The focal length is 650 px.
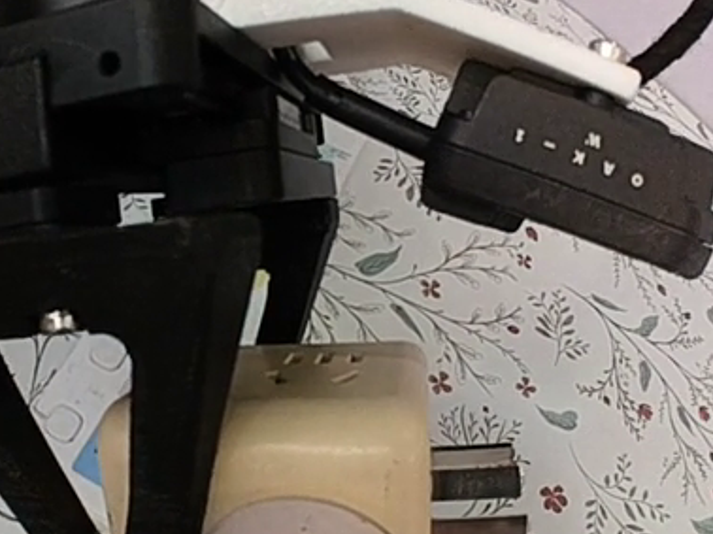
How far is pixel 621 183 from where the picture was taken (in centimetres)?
9.7

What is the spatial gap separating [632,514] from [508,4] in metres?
0.496

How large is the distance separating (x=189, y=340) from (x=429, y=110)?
0.434 meters

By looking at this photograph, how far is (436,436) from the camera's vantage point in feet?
1.109

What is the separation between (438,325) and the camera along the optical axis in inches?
14.90

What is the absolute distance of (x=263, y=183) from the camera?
0.103m

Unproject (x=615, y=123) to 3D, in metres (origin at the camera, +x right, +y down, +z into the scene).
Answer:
(0.042, -0.023, 0.097)

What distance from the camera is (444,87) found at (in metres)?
0.506

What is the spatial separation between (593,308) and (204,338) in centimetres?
37.8

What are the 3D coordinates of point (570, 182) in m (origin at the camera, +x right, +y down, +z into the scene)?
(0.034, -0.013, 0.098)

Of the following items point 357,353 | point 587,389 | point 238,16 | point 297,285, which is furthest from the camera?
point 587,389

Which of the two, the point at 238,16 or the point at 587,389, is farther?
the point at 587,389

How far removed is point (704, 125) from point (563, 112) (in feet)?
1.965

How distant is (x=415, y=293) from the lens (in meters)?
0.388

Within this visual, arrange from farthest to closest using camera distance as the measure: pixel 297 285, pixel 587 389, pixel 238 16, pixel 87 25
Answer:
pixel 587 389 > pixel 297 285 > pixel 238 16 > pixel 87 25

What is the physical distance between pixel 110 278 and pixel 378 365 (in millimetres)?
56

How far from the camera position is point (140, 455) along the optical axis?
0.086 meters

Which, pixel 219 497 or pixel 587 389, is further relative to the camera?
pixel 587 389

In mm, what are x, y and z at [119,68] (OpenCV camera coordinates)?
(-28, -24, 70)

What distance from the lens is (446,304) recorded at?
0.388 metres

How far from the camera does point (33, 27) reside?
0.070 meters

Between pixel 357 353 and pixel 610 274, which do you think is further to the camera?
pixel 610 274

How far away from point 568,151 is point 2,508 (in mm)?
291
